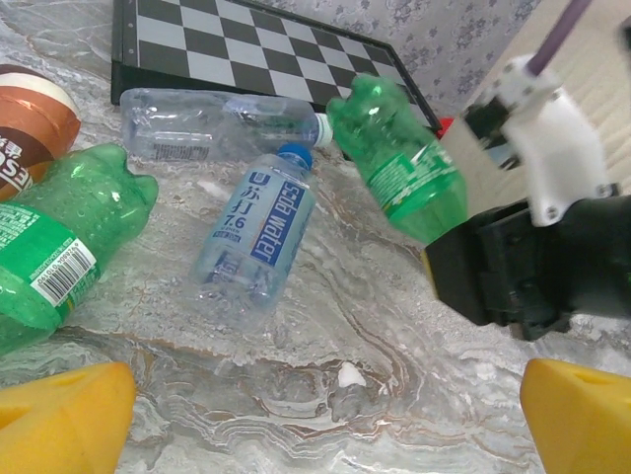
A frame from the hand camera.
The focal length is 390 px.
Going by depth from the camera, is the spot at pixel <541, 155> the nearer one relative to the green plastic bottle located at <399, 163>?
yes

Estimate depth: the spot at pixel <413, 452>. Use mm.
259 millimetres

Looking from the camera, how much further away is the spot at pixel <495, 396> than the spot at pixel <491, 241> in mm?
134 millimetres

